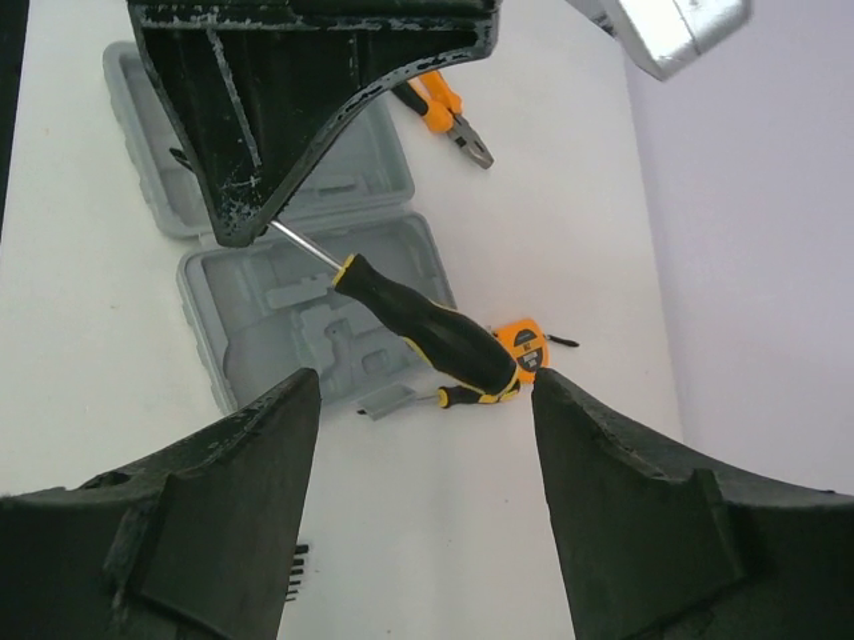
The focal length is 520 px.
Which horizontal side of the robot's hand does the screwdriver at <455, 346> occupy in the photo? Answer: right
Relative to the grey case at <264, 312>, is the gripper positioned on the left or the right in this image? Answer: right
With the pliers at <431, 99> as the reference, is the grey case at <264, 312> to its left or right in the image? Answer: left
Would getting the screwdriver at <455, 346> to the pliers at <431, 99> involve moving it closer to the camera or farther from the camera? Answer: farther
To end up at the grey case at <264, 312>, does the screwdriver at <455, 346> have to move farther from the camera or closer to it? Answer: farther
